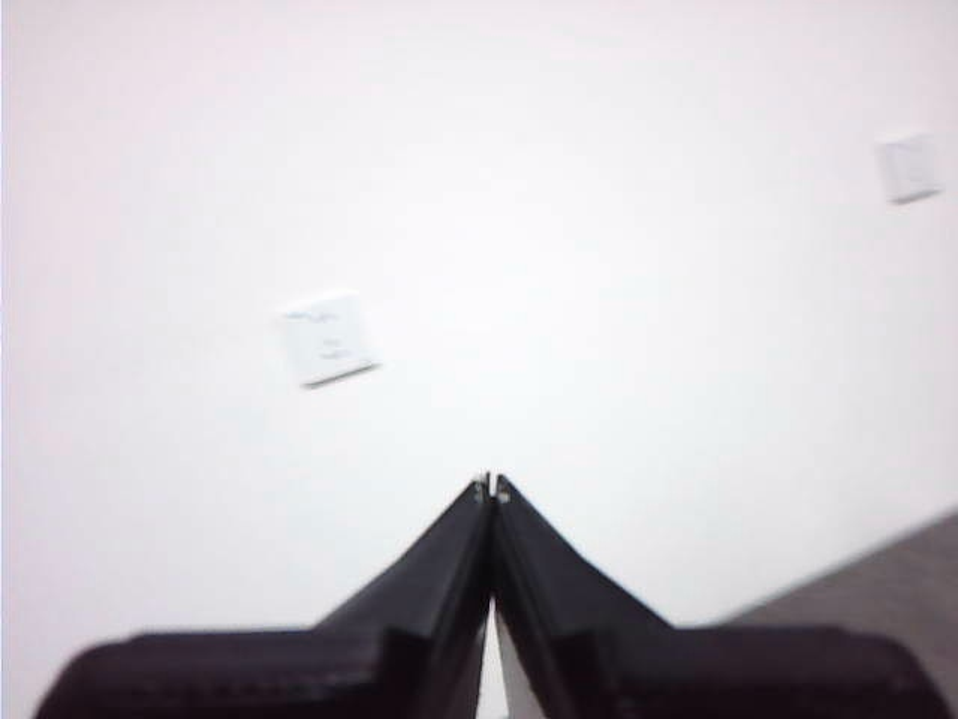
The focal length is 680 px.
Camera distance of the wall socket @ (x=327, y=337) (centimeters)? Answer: 78.1 centimeters
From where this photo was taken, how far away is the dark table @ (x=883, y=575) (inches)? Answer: 35.4 inches
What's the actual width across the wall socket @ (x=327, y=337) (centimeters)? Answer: 9.4 centimeters
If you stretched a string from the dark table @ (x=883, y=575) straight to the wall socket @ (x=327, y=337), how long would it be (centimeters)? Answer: 78.0 centimeters
